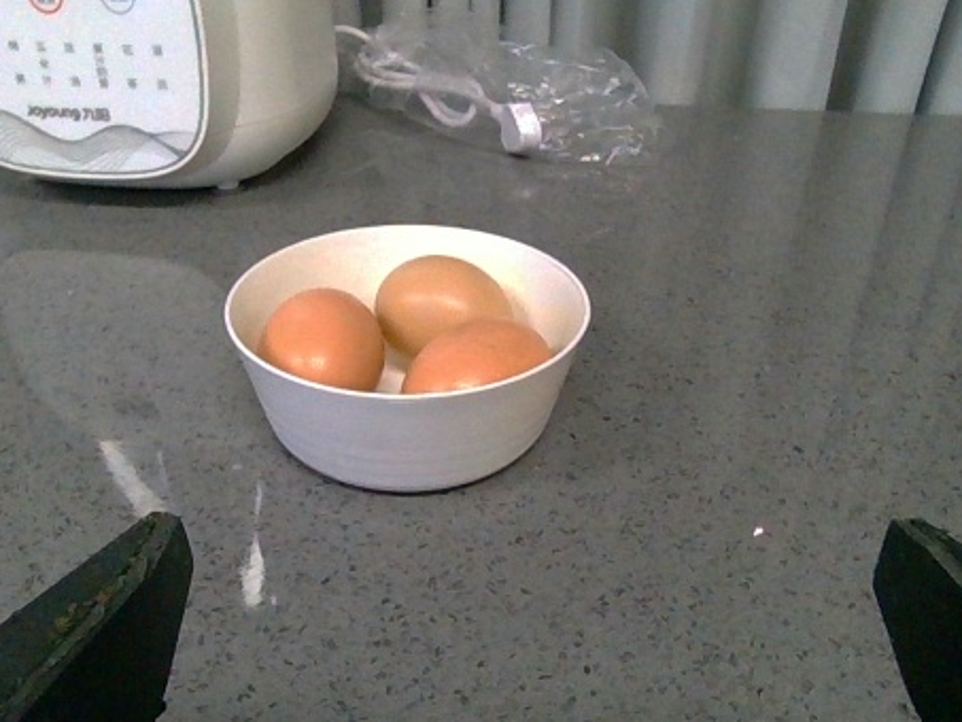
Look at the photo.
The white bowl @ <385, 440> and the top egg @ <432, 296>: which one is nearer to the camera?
The white bowl
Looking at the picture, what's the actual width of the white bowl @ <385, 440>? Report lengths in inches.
3.8 inches
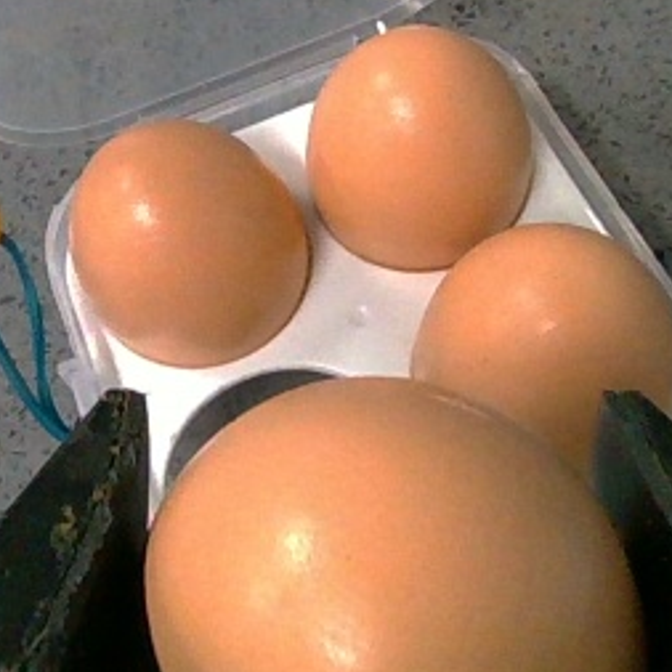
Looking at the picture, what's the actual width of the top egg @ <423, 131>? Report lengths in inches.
1.5 inches
